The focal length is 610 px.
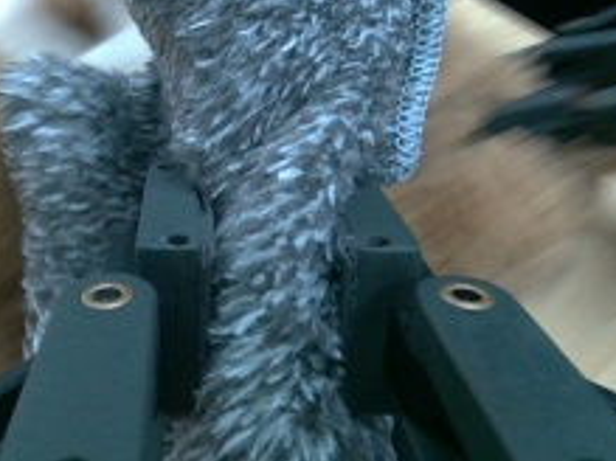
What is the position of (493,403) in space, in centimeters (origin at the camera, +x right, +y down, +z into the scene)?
(1.7, 1.7, 6.2)

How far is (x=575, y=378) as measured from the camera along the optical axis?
0.220ft

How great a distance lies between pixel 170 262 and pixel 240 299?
0.012 m

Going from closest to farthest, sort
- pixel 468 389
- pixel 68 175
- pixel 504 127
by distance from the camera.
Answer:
pixel 468 389 → pixel 68 175 → pixel 504 127

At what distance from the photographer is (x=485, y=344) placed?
7.1 cm

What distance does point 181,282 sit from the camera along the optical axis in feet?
0.271

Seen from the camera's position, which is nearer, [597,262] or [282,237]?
[282,237]

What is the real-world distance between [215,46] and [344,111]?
2.3 cm

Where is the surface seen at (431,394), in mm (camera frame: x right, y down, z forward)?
(14, 19, 76)

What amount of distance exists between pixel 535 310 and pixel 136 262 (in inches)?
9.69

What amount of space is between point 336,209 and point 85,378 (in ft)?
0.155

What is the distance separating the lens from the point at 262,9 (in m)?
0.097

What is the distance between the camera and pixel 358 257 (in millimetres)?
84

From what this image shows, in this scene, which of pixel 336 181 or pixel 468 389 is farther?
pixel 336 181

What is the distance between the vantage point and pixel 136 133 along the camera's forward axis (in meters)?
0.125

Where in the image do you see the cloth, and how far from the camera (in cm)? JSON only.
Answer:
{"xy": [279, 85], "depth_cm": 9.8}

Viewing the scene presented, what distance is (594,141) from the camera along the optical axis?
0.794 ft

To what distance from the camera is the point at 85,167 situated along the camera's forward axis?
0.115m
